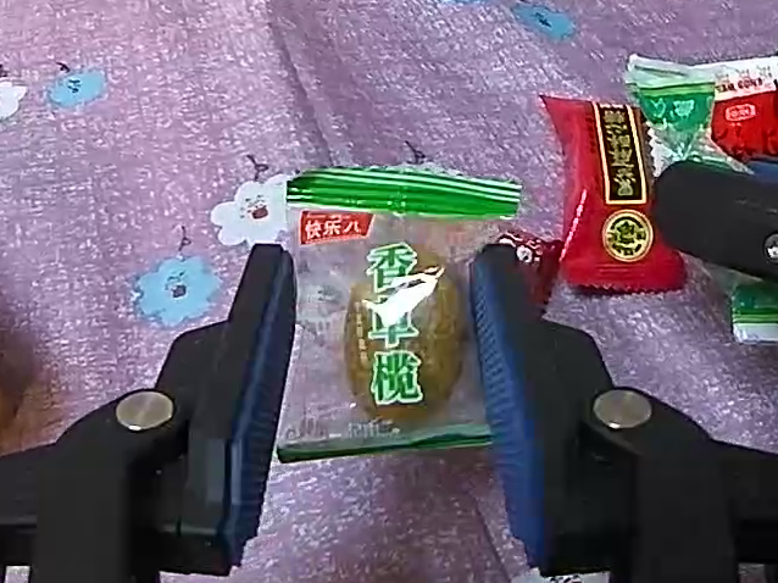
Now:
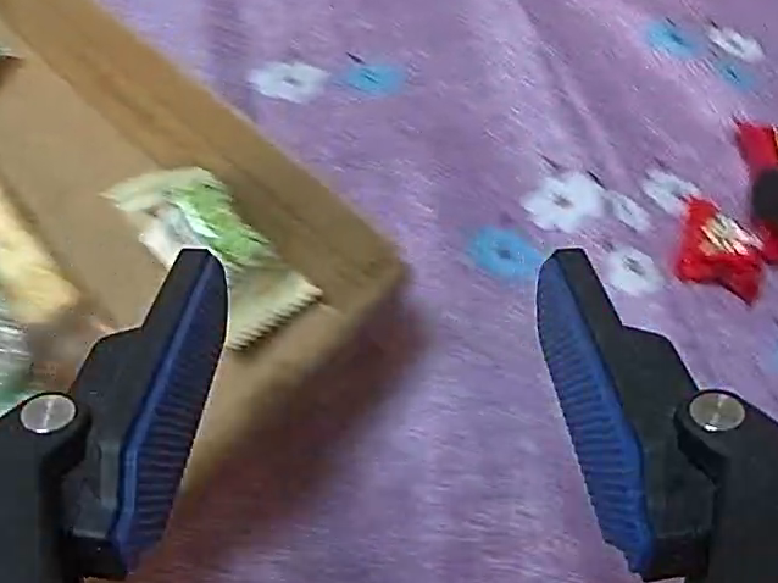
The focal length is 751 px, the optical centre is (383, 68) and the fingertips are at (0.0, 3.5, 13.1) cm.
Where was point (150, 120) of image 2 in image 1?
out of view
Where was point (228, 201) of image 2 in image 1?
out of view
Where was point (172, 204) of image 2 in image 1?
out of view
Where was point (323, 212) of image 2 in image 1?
out of view
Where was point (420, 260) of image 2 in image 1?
[71, 311]
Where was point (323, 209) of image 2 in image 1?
out of view
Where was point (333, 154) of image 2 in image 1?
[10, 185]
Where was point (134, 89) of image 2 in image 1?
out of view
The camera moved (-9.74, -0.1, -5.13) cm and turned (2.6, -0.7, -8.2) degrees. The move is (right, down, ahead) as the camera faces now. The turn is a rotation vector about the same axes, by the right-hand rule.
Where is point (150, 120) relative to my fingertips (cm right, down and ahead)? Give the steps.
In image 1: out of view, so can't triangulate
Estimated depth ≈ 23.7 cm
Right of the camera ≈ -7.6 cm
Down from the camera ≈ 1.7 cm
From the fingertips = (right, down, depth) − fingertips = (-7.6, 1.7, 23.7) − (0.0, 3.5, 13.1) = (-7.6, -1.8, 10.6) cm
Is that point where the fingertips would close? no
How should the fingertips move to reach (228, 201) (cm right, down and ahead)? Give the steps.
In image 1: out of view, so can't triangulate
Estimated depth ≈ 20.4 cm
Right of the camera = (x − centre x) × depth / focal length = (228 − 383) × 20.4 / 751 = -4.2 cm
Down from the camera = (y − centre y) × depth / focal length = (201 − 68) × 20.4 / 751 = 3.6 cm
From the fingertips = (right, down, depth) − fingertips = (-4.2, 3.6, 20.4) − (0.0, 3.5, 13.1) = (-4.2, 0.1, 7.3) cm
Is that point where the fingertips would close? no
